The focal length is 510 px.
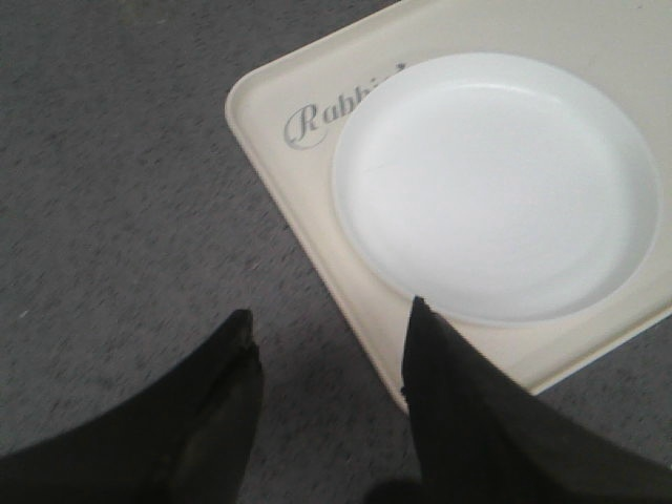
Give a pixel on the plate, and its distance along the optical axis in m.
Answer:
(494, 184), 0.317 m

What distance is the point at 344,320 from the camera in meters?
0.290

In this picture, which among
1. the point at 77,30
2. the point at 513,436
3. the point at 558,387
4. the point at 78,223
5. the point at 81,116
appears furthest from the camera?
the point at 77,30

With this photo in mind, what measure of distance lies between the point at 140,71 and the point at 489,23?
25.6cm

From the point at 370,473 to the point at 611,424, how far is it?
122 mm

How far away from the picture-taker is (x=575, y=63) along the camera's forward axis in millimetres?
353

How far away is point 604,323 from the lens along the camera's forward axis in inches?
10.98

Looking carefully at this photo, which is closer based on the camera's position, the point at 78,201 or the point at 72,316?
the point at 72,316

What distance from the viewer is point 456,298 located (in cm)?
28.8

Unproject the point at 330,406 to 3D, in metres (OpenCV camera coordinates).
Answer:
(-0.003, 0.094, 0.271)

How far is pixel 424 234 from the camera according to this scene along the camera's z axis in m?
0.306

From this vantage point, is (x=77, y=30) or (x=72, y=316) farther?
(x=77, y=30)

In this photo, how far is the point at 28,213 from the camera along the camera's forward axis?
33.5cm

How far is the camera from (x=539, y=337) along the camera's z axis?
27.9 centimetres

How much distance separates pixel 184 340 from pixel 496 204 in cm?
19.9

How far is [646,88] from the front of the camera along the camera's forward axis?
341 millimetres

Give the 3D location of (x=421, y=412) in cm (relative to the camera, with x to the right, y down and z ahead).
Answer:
(1.8, 3.9, 11.0)
